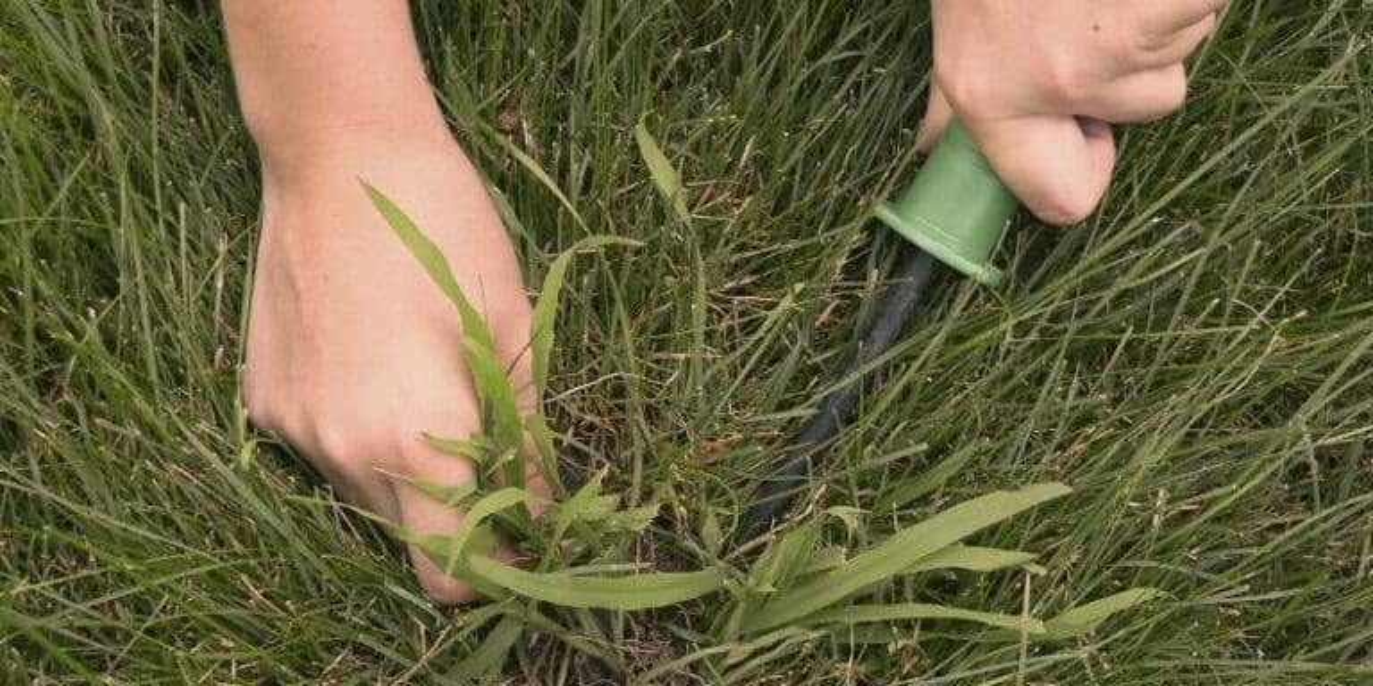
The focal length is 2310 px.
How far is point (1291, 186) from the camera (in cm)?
78.2
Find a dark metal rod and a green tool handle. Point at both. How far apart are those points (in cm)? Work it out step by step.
Dark metal rod: at (839, 397), depth ≈ 74.7 cm
Green tool handle: at (955, 208), depth ≈ 73.6 cm
Difference in the image plane ≈ 7.1 cm
Depth difference = 74.7 − 73.6 = 1.1 cm
Distance = √(difference in the image plane² + depth difference²) = √(7.1² + 1.1²) = 7.2 cm
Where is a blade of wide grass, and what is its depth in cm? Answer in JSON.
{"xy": [898, 552], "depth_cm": 69.5}
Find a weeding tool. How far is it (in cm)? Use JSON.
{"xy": [934, 236], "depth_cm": 74.2}
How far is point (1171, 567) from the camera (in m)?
0.74
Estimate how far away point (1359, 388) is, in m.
0.78
